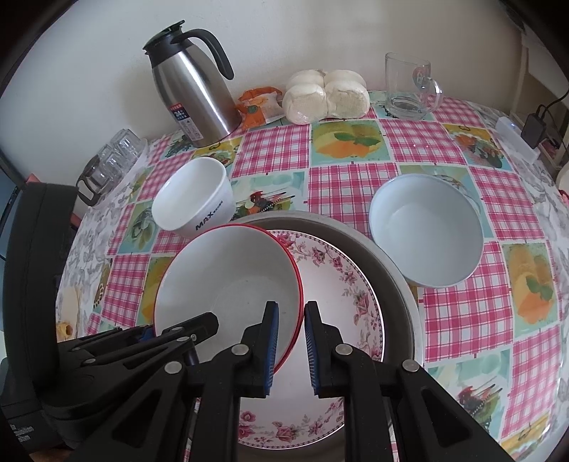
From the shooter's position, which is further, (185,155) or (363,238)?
(185,155)

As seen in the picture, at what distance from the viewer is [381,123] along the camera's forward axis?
30.0 centimetres

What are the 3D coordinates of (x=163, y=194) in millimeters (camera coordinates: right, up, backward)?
(-175, 78, -263)

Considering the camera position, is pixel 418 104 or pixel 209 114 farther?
pixel 209 114

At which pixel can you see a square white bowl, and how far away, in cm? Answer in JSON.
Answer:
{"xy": [193, 204], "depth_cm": 30.6}

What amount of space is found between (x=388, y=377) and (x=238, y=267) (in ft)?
0.465

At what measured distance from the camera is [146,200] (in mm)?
371

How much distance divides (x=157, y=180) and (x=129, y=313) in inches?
11.06

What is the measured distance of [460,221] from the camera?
0.534 ft

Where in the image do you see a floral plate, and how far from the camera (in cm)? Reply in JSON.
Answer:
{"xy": [341, 277], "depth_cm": 16.7}

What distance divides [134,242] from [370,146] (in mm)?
427

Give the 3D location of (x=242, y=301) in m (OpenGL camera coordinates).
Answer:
(-0.039, -0.043, -0.180)

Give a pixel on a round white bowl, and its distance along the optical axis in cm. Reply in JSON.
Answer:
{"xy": [425, 231], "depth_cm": 18.4}

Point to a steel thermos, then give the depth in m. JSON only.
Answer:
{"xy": [193, 92], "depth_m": 0.291}

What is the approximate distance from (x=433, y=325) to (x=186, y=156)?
50.5 centimetres

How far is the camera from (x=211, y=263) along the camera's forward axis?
17.1 cm

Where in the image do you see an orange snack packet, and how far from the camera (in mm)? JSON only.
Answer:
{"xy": [258, 107], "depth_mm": 339}

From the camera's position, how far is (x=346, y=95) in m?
0.275

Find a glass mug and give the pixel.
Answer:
(409,85)

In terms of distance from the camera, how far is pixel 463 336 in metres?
0.153

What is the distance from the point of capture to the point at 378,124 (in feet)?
0.982

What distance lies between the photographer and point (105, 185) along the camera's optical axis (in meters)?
0.444

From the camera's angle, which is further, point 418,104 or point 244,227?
point 418,104
